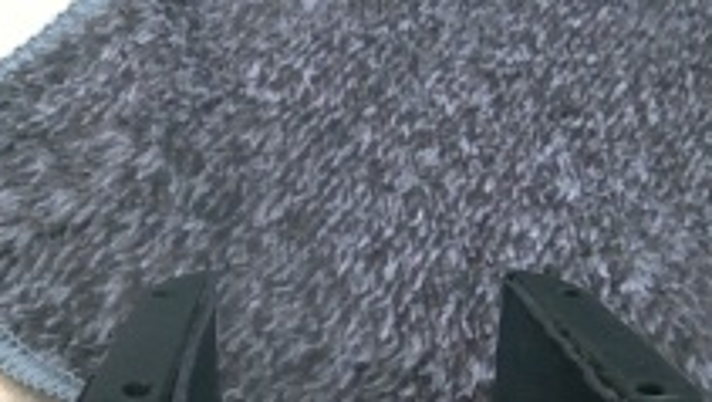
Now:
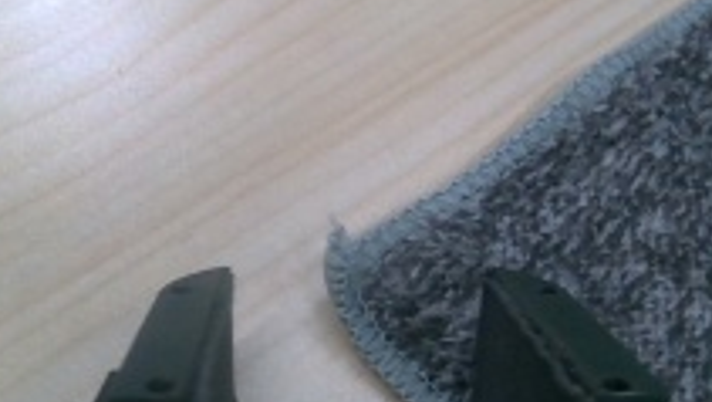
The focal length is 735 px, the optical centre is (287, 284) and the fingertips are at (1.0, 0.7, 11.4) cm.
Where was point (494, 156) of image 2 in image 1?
[0, 61]
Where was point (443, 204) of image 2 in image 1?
out of view
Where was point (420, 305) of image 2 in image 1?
out of view
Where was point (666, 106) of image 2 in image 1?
[162, 4]
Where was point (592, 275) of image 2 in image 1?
[66, 150]
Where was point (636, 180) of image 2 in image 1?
[122, 65]
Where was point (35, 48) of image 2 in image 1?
out of view
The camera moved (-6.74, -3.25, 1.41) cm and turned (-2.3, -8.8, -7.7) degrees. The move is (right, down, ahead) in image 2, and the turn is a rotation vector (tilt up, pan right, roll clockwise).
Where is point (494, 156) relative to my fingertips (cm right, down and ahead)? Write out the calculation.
Match in image 1: (0, 61)
Lens distortion: small
With the camera's turn undone = (0, 61) rotated by (2.3, 8.8, 7.7) degrees = (153, 11)
Disparity in x = 153 - 494 = -341 px
Pixels from centre = 153 - 287 = -134 px
Depth = (focal length × move right - pixels from centre × move ahead) / disparity = (735 × (-6.74) - (-134) × 1.41) / (-341) = (-4953.9 - (-188.94)) / (-341) = -4764.96 / (-341) = 14.0 cm
Right of the camera = (x - centre x) × depth / focal length = (494 - 287) × 14.0 / 735 = 3.9 cm
Down from the camera = (y - centre y) × depth / focal length = (156 - 284) × 14.0 / 735 = -2.4 cm
From the fingertips = (right, down, depth) - fingertips = (3.9, -2.4, 14.0) - (1.0, 0.7, 11.4) = (2.9, -3.1, 2.6) cm
Would the fingertips close on that exact spot? no
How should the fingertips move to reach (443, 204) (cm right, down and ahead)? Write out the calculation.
Match in image 1: out of view, so can't triangulate
Depth by eye ≈ 13.1 cm
Right of the camera = (x - centre x) × depth / focal length = (443 - 287) × 13.1 / 735 = 2.8 cm
Down from the camera = (y - centre y) × depth / focal length = (204 - 284) × 13.1 / 735 = -1.4 cm
From the fingertips = (right, down, depth) - fingertips = (2.8, -1.4, 13.1) - (1.0, 0.7, 11.4) = (1.8, -2.1, 1.7) cm
Would the fingertips close on that exact spot? no
